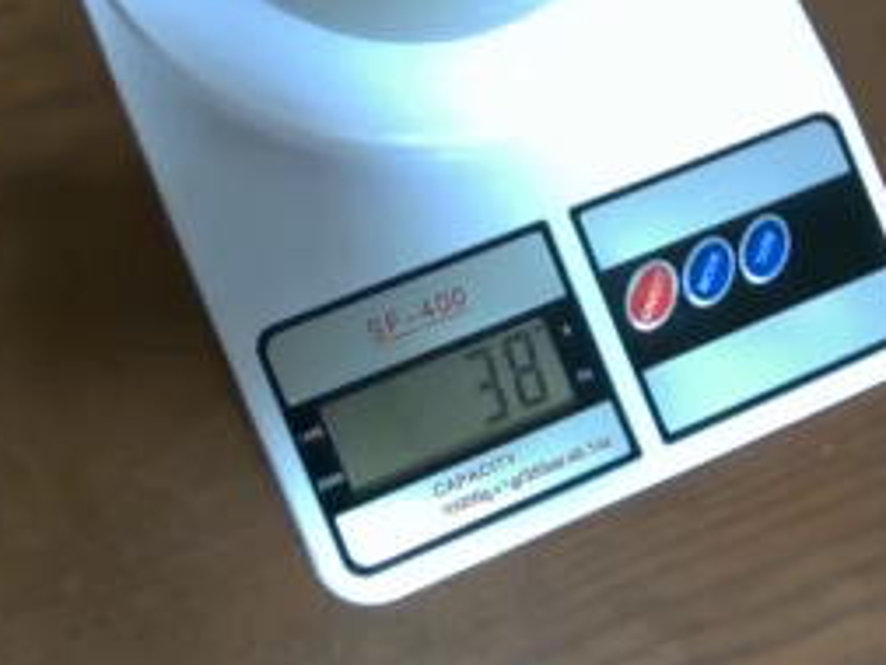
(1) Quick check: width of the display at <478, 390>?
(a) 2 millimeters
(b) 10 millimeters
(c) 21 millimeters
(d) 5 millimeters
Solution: (c)
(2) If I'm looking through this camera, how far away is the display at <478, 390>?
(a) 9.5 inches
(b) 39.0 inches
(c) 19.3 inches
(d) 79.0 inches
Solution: (a)
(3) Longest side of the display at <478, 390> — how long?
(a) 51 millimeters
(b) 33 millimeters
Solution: (a)
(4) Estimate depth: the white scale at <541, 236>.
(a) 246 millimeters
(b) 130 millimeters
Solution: (a)
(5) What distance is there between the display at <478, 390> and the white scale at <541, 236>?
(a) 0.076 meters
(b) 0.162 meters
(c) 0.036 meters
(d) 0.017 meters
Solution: (c)
